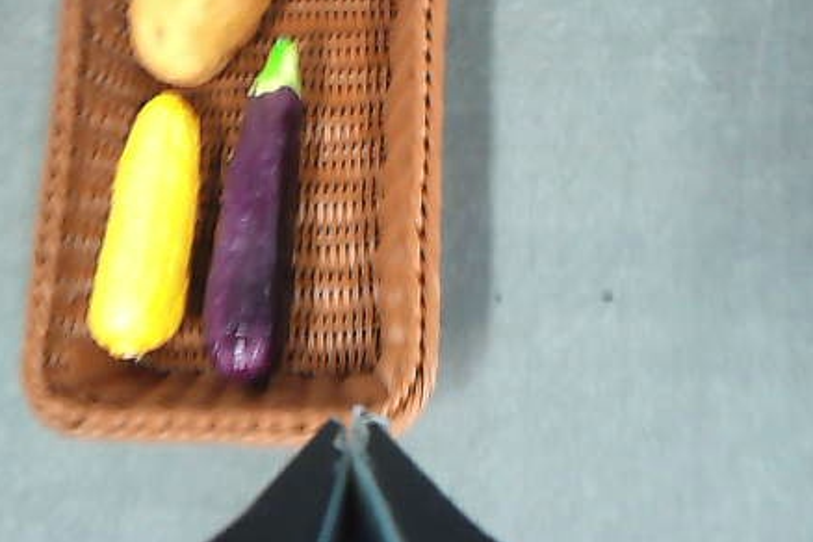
length of the purple eggplant at (249, 223): 6.6 inches
the purple eggplant at (249, 223) width: 1.4 inches
the yellow corn cob at (145, 223) est. width: 1.6 inches
longest side of the yellow corn cob at (145, 223): 5.4 inches
camera depth of the purple eggplant at (249, 223): 15.5 inches
depth of the brown woven basket at (392, 112): 16.5 inches
